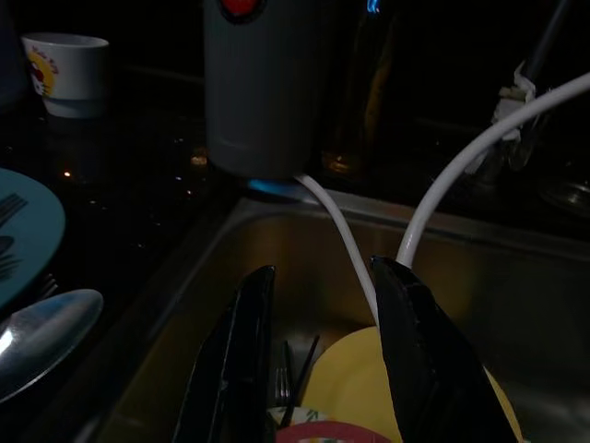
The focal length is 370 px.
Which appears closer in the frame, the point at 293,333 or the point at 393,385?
the point at 393,385

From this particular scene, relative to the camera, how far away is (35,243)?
21.3 cm

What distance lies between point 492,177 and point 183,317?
13.56 inches

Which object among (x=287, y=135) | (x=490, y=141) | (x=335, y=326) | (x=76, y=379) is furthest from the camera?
(x=335, y=326)

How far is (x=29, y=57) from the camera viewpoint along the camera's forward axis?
408mm

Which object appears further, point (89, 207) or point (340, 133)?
point (340, 133)

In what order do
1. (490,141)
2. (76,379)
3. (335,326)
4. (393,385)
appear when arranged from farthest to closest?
(335,326), (490,141), (76,379), (393,385)

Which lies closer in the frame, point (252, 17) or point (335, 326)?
point (252, 17)

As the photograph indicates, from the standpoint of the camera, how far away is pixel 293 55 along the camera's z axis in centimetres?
31.5

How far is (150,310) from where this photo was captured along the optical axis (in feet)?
0.788

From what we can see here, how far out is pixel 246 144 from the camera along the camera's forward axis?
13.97 inches

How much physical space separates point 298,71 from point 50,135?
27.4 cm

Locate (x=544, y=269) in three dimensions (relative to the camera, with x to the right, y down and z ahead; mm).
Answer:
(258, 60, 379)

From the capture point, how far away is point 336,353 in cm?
43.0

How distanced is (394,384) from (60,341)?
0.489ft

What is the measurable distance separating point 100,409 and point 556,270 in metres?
0.416

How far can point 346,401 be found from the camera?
39.4 centimetres

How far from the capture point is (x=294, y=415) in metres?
0.375

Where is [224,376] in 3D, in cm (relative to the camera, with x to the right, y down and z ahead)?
(-1.3, 2.9, 6.6)

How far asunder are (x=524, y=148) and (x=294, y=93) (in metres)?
0.218

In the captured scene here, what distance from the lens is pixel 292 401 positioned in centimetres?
39.1

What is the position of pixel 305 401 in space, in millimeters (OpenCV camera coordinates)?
(12, 206, 399)

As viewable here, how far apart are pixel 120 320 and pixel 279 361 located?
267 millimetres
